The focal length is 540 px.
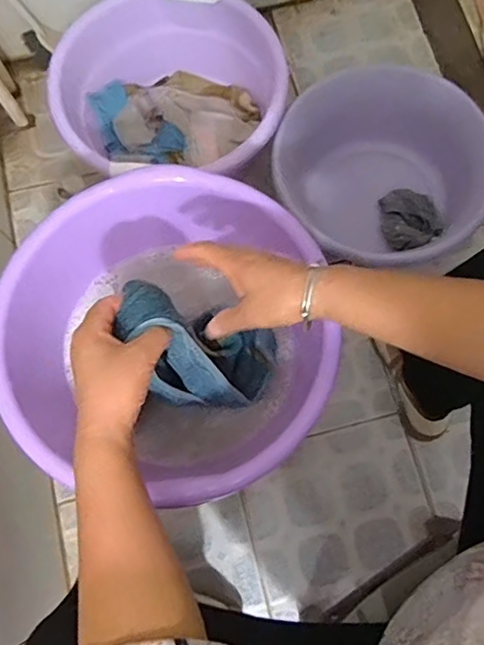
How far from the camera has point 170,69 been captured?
42.89 inches

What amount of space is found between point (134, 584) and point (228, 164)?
0.697 meters

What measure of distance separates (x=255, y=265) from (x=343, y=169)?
658 millimetres

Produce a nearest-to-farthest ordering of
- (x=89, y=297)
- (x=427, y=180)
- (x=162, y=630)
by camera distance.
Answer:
(x=162, y=630)
(x=89, y=297)
(x=427, y=180)

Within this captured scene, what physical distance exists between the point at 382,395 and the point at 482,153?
435 millimetres

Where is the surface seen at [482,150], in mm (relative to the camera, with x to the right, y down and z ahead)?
(400, -284, 886)

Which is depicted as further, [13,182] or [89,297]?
[13,182]

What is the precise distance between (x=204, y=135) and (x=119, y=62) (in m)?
0.255

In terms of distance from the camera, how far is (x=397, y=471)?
0.869 m

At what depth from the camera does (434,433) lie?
85.2 cm

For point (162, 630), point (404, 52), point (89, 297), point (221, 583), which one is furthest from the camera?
point (404, 52)

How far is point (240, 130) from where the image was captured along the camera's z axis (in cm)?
98.4

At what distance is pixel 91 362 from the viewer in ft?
1.383

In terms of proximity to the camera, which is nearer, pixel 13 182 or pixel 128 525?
pixel 128 525

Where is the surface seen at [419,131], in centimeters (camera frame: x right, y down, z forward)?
(31.5, -33.7, 95.3)

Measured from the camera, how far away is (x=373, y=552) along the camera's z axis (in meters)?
0.828

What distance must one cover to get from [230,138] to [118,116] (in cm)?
22.4

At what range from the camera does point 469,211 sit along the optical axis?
867mm

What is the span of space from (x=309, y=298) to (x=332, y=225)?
2.260ft

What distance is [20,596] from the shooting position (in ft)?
2.190

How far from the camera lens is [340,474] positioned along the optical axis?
0.880 m

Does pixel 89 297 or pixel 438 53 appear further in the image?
pixel 438 53

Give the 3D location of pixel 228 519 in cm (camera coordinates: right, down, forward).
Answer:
(-2.1, 32.3, 86.7)
